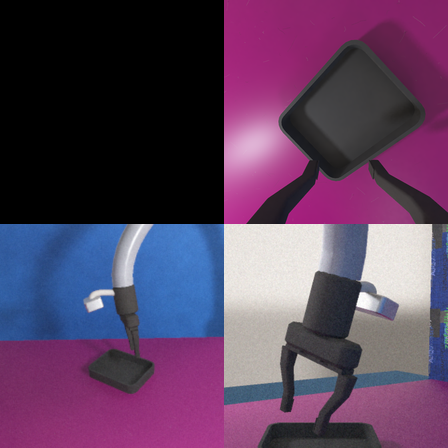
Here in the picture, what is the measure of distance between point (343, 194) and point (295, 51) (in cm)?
21.7

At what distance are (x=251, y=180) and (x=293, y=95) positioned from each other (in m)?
0.184

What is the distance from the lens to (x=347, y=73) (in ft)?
0.564

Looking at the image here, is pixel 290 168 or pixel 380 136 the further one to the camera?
pixel 290 168

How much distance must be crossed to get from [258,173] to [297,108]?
0.491 feet

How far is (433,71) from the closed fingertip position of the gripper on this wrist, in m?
0.137

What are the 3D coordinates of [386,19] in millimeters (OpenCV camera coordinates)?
(53, -98, 152)

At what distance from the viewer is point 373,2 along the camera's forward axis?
151 millimetres

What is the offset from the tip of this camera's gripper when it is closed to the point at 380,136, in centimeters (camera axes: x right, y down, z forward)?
(4.8, -2.4, 3.3)

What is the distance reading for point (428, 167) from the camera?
181 millimetres

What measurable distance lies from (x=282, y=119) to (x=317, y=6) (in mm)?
140

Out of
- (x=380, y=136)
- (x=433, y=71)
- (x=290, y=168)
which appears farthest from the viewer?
(x=290, y=168)

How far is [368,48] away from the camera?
0.141m

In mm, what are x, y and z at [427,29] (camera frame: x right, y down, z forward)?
(93, -84, 146)

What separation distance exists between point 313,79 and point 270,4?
0.363ft

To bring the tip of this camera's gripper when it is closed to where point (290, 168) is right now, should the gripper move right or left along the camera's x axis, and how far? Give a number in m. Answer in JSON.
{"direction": "left", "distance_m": 0.082}

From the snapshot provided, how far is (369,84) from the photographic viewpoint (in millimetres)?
169

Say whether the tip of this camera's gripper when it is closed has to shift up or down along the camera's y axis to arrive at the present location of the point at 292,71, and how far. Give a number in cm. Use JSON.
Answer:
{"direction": "up", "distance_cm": 10.8}

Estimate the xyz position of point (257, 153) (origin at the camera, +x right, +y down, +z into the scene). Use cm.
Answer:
(-13.2, 6.9, 24.1)

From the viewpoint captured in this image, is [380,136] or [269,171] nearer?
[380,136]

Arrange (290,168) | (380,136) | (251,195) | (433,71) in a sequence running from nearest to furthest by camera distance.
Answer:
(433,71), (380,136), (290,168), (251,195)

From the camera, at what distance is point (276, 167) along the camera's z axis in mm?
239

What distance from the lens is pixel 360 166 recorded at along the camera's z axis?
0.175m

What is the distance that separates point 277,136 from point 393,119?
170 mm

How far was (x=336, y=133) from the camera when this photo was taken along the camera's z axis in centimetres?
19.5

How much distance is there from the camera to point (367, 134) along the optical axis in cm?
18.5

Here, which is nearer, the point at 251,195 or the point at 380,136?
the point at 380,136
